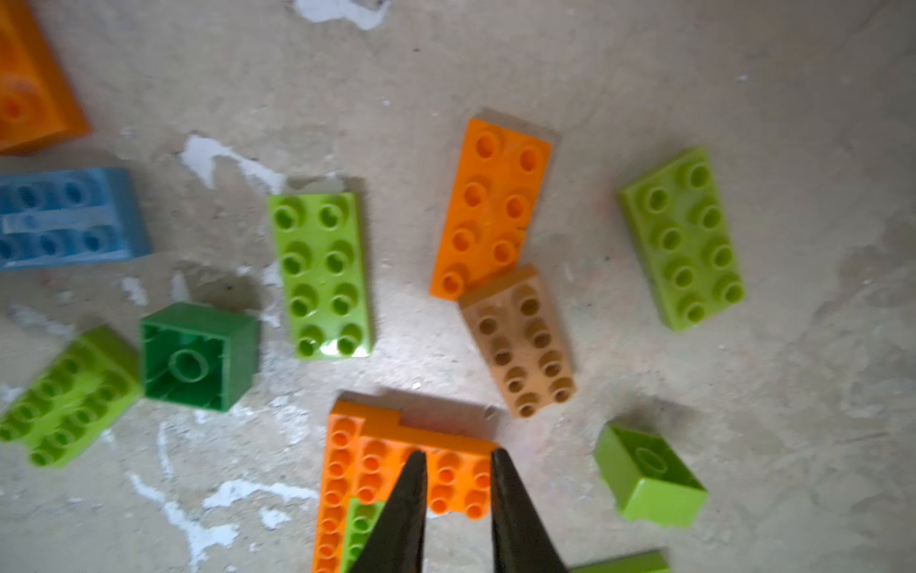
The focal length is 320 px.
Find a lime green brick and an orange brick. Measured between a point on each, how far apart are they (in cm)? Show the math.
Lime green brick: at (672, 209), depth ≈ 12.3 cm
Orange brick: at (504, 158), depth ≈ 11.7 cm
Offset across the image ≈ 6.7 cm
Depth offset = 12.3 − 11.7 = 0.6 cm
Distance = √(offset across the image² + depth offset²) = √(6.7² + 0.6²) = 6.7 cm
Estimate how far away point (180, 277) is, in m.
0.135
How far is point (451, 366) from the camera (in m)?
0.150
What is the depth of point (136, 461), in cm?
16.0
